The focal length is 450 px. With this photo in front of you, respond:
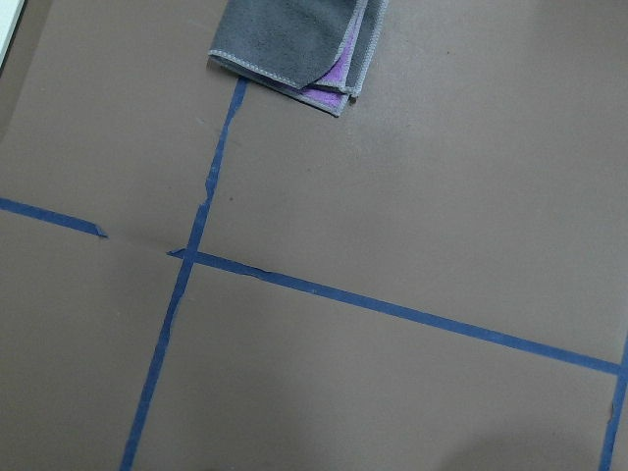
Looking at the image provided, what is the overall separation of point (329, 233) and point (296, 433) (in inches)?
6.90

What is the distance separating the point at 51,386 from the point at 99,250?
0.121 meters

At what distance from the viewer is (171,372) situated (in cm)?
39.0

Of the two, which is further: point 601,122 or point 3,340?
point 601,122

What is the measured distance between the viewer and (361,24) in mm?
409

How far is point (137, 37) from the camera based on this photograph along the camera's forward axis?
1.350 feet

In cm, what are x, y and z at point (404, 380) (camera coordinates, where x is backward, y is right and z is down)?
(-39.7, 7.8, 12.8)

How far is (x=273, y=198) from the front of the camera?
0.405m

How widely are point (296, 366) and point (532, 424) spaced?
0.214 m

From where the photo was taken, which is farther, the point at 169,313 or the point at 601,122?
the point at 601,122

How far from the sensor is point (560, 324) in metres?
0.407

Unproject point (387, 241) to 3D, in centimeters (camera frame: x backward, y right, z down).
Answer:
(-40.6, 6.4, 0.7)

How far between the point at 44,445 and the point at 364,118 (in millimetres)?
396

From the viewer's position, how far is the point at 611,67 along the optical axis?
16.81 inches

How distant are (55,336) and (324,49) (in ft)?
1.124

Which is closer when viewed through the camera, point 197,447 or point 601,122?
point 197,447

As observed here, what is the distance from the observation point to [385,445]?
0.392 meters

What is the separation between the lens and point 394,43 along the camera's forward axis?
16.55 inches

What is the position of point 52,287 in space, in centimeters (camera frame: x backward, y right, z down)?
(-39.1, -22.7, 4.6)

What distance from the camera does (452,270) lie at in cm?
40.6

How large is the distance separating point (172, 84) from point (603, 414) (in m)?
0.486
